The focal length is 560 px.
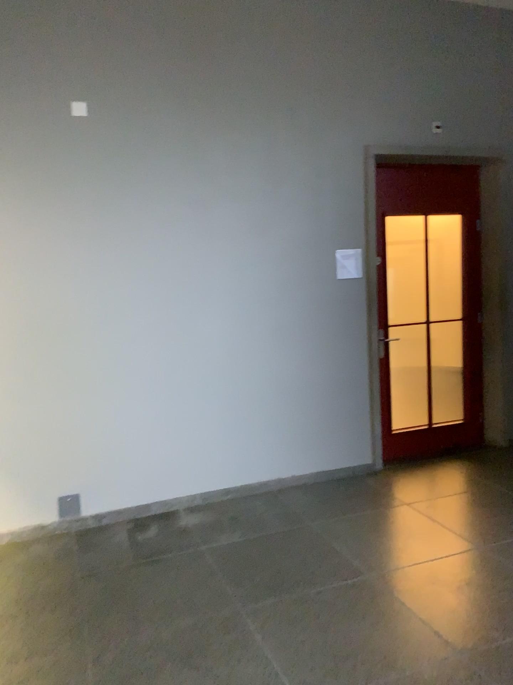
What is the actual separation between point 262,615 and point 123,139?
2.86m

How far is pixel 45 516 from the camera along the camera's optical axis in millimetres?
3582

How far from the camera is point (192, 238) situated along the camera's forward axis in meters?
3.80

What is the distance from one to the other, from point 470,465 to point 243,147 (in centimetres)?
292

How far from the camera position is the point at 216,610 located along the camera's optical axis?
2600mm

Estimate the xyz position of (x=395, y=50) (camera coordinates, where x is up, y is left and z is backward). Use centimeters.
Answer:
(213, -105, -423)

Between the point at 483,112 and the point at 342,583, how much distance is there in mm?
3744

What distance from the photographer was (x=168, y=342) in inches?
149

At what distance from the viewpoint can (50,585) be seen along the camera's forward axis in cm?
288

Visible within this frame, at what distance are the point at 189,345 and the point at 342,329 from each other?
3.85 ft

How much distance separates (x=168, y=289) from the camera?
3.77 meters

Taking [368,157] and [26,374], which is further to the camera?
[368,157]

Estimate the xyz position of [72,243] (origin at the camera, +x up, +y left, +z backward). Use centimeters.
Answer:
(57, 115, -353)

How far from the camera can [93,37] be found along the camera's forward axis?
11.4 feet

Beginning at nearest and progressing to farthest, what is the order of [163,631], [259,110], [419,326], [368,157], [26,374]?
[163,631]
[26,374]
[259,110]
[368,157]
[419,326]

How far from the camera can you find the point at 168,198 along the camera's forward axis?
12.2 ft

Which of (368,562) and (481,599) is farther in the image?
(368,562)

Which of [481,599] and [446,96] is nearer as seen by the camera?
[481,599]

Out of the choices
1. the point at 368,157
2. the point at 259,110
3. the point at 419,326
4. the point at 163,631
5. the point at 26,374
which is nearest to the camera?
the point at 163,631

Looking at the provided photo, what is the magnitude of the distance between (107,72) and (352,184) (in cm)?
185

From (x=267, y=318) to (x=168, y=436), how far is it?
107cm

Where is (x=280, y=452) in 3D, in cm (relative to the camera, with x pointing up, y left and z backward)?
(-86, -18, -414)

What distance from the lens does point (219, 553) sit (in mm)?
3143
